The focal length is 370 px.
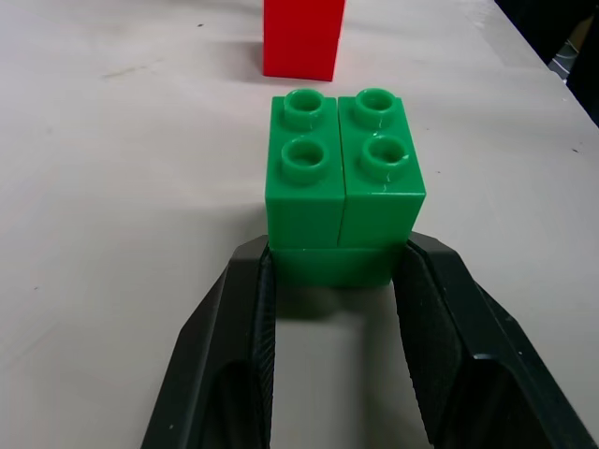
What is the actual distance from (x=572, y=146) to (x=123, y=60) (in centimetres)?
19.5

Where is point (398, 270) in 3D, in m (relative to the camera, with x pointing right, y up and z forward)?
(0.026, -0.012, 0.099)

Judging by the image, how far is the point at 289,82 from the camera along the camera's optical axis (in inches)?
6.33

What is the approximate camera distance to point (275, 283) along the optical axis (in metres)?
0.094

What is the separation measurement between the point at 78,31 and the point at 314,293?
0.572ft

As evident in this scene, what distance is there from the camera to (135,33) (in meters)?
0.176

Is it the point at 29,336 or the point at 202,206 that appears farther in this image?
the point at 202,206

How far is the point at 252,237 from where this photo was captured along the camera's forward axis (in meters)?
0.103

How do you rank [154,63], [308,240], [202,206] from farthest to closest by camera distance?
1. [154,63]
2. [202,206]
3. [308,240]

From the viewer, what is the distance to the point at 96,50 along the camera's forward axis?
0.165 meters

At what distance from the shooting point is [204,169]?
12.4 cm

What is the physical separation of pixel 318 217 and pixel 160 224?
5.3 centimetres

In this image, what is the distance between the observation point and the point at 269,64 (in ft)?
0.522

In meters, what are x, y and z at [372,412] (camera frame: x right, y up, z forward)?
(0.016, -0.041, 0.080)

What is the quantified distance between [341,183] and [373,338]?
3.9cm

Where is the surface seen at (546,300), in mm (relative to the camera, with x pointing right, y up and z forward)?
(67, -21, 99)

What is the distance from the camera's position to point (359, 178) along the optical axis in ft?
0.258

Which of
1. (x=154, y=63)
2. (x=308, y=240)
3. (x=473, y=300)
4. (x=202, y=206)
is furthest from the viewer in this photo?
(x=154, y=63)

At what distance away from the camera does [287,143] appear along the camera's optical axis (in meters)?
0.082

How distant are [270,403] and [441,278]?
4.4 cm

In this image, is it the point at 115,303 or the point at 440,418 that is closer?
the point at 440,418
